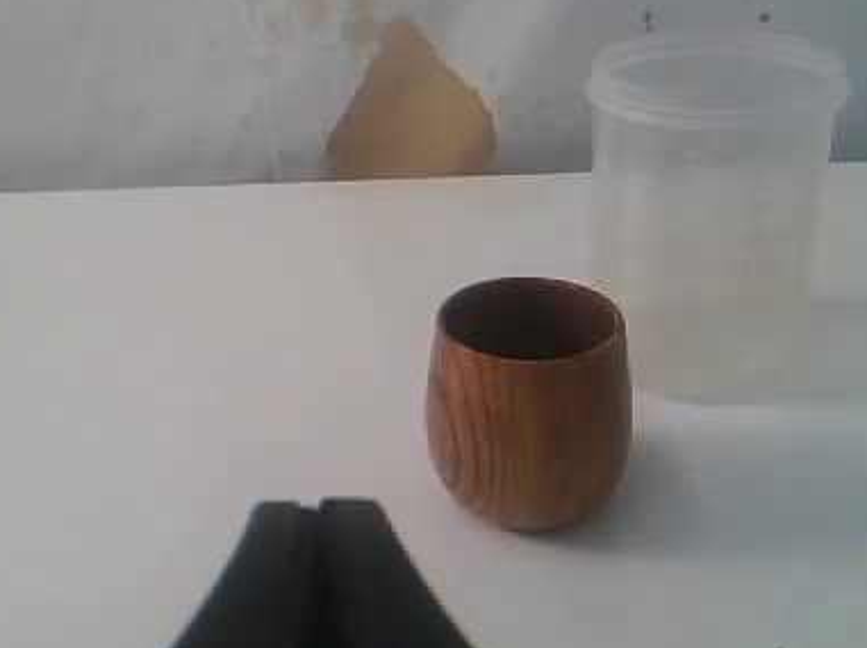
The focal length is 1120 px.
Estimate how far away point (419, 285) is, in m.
0.61
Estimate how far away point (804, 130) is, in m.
0.45
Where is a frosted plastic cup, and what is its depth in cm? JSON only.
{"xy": [711, 212], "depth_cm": 46.3}
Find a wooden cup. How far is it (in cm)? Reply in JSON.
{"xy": [529, 403], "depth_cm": 38.4}
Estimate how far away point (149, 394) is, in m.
0.53
